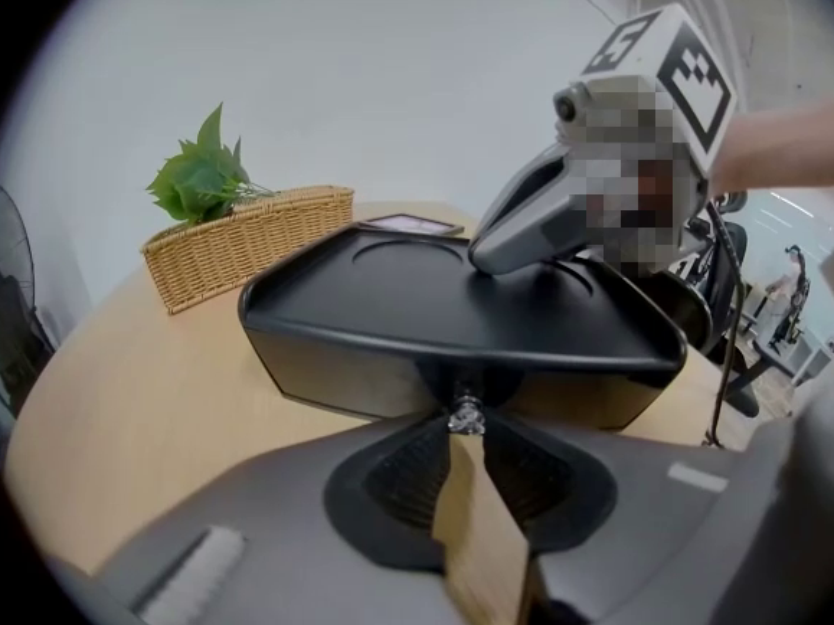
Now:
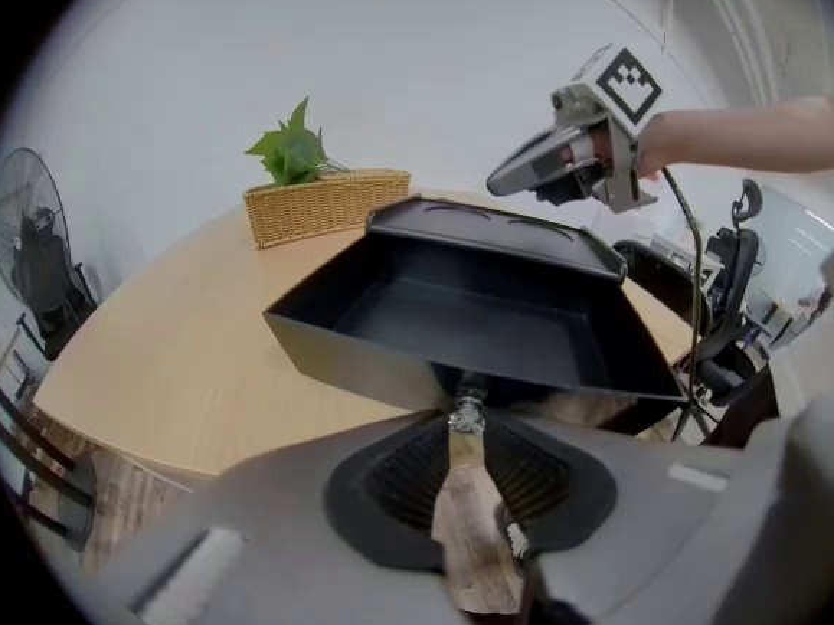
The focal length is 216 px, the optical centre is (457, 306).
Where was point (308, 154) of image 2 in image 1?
[217, 180]
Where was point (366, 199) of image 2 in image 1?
[294, 230]
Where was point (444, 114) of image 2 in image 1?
[401, 117]
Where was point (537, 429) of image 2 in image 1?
on the gripper
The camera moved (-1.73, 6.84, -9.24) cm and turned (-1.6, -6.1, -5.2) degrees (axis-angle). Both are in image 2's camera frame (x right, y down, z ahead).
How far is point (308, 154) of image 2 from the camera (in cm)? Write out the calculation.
Same point in image 1: (217, 180)
Lens distortion: too large to triangulate
Estimated depth ≈ 29.0 cm
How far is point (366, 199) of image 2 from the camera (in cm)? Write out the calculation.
Same point in image 1: (294, 230)
Lens distortion: too large to triangulate
Estimated depth ≈ 36.5 cm
